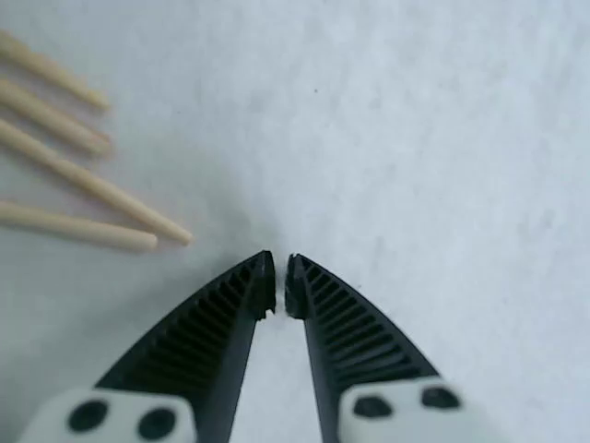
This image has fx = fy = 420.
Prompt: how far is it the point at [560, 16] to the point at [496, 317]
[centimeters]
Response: 12.8 centimeters

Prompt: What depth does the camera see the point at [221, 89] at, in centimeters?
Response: 13.6 centimeters

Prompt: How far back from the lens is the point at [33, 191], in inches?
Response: 5.0 inches

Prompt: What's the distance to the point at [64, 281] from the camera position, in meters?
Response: 0.135 meters

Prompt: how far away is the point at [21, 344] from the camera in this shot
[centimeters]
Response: 13.5 centimeters

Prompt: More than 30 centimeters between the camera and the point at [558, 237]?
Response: no

